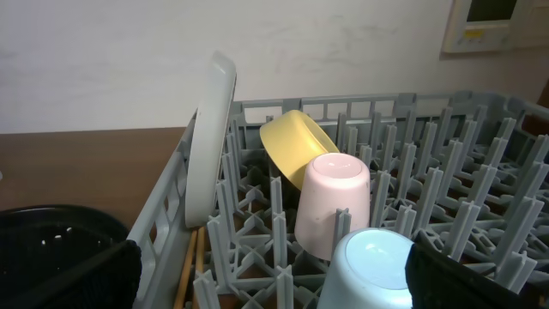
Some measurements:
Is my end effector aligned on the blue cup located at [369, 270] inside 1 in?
Nope

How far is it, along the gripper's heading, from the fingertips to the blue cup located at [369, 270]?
48 mm

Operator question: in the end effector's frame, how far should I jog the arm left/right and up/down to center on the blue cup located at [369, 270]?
Right: 57 mm and down: 59 mm

